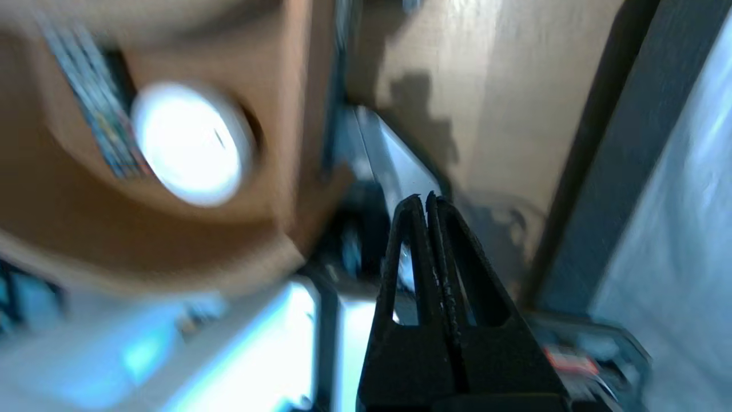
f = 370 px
The surface at (x=121, y=164) appears at a camera distance of 32.8 centimetres.
The distance from the surface at (x=246, y=99) to the surface at (x=62, y=72) is 15.5 centimetres.
The distance from the camera to the surface at (x=246, y=99) is 29.2 centimetres.
Along the camera's viewing axis, the surface at (x=224, y=70) is 29.1 centimetres out.
Measured in 3D, the distance from the surface at (x=121, y=164) to the surface at (x=125, y=100) is 6.1 centimetres.
